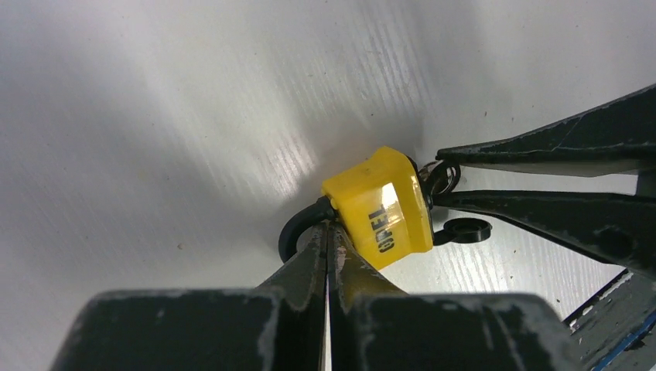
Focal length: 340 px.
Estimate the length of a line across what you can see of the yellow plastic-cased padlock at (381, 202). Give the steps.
True size ≈ 4.4 cm
Edge pixels: (359, 165), (411, 253)
Size in pixels = √((411 − 359)² + (253 − 165)²) = 102 px
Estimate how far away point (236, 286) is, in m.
0.144
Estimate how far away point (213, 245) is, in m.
0.138
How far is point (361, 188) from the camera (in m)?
0.131
